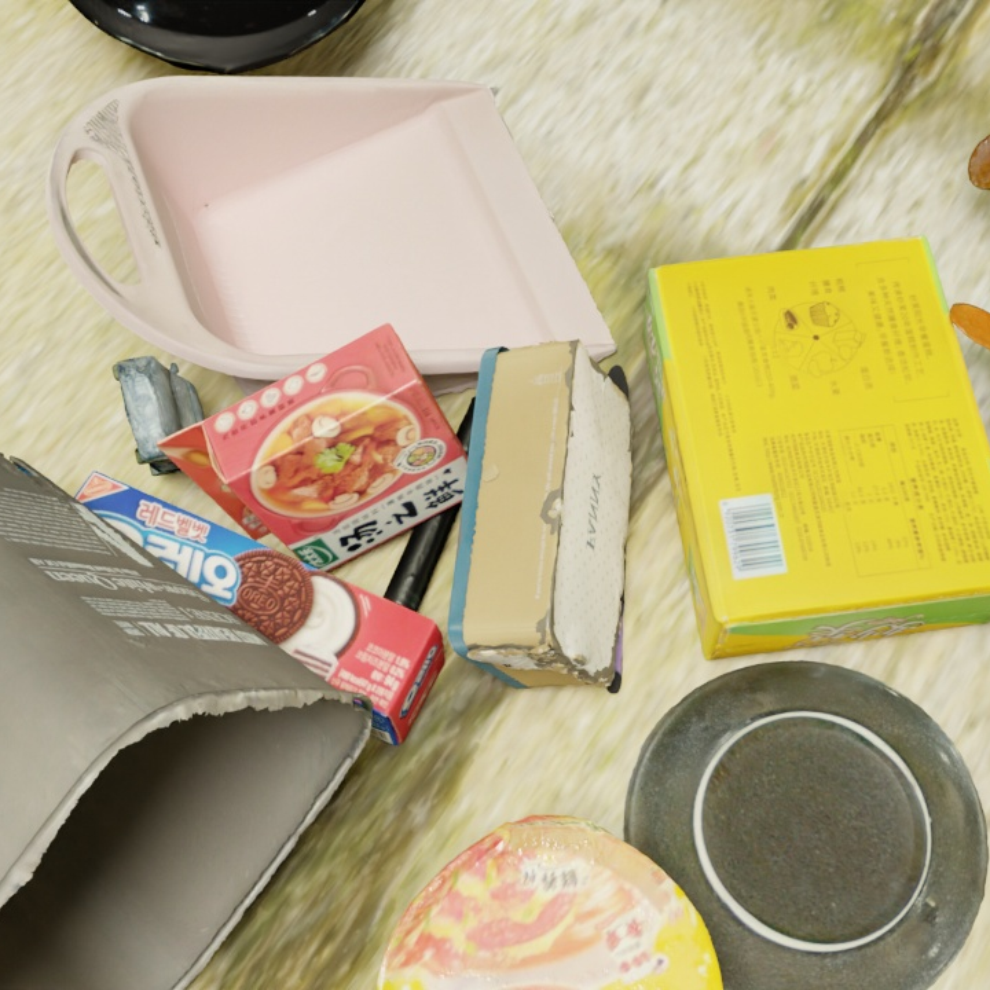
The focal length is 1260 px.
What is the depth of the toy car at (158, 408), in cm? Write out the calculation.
Endpoints: (144, 356), (176, 471)
Actual size: about 6.2 cm
Size in pixels = sqrt((176 - 144)^2 + (471 - 356)^2) = 119 px
Depth = focal length * actual size / size in pixels = 1260 * 6.2 / 119 = 65.6 cm
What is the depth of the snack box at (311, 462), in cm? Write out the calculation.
Endpoints: (207, 494), (424, 378)
Actual size: about 12.3 cm
Size in pixels = sqrt((424 - 207)^2 + (494 - 378)^2) = 246 px
Depth = focal length * actual size / size in pixels = 1260 * 12.3 / 246 = 63.0 cm
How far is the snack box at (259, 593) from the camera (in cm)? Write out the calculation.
Endpoints: (91, 472), (413, 722)
Actual size: about 20.9 cm
Size in pixels = sqrt((413 - 91)^2 + (722 - 472)^2) = 408 px
Depth = focal length * actual size / size in pixels = 1260 * 20.9 / 408 = 64.5 cm
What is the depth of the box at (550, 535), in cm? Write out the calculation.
Endpoints: (553, 341), (532, 687)
Actual size: about 17.7 cm
Size in pixels = sqrt((553 - 532)^2 + (687 - 341)^2) = 347 px
Depth = focal length * actual size / size in pixels = 1260 * 17.7 / 347 = 64.3 cm
